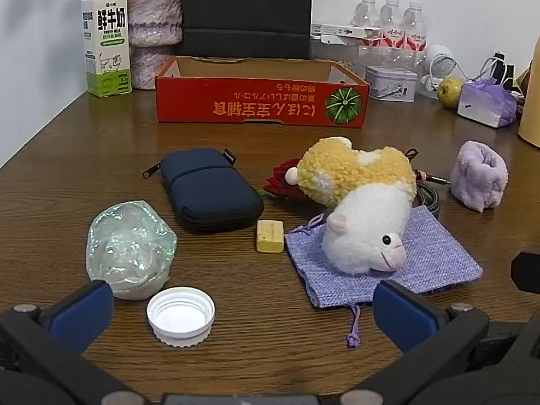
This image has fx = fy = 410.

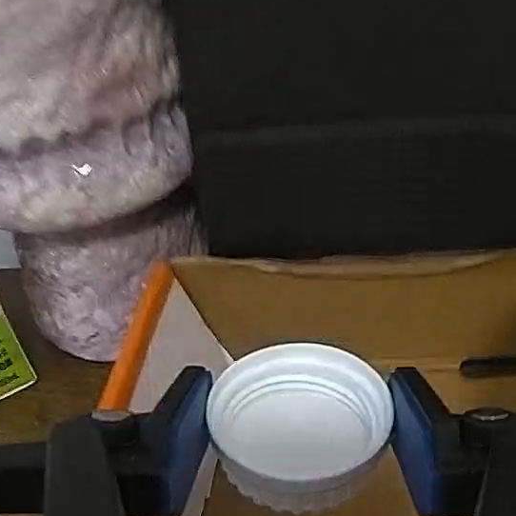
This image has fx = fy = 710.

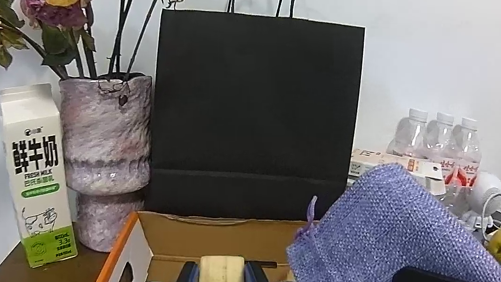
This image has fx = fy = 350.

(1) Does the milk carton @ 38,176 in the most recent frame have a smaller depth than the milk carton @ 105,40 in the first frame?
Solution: yes
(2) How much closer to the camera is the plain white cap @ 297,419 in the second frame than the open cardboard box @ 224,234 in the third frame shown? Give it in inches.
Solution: 12.8 in
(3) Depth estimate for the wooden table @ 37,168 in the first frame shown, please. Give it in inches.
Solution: 17.8 in
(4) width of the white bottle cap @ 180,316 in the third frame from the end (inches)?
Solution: 1.6 in
